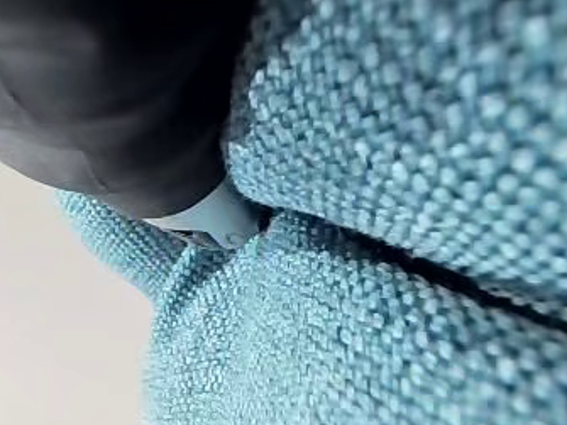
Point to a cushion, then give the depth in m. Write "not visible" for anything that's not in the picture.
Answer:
(508, 212), 0.052 metres
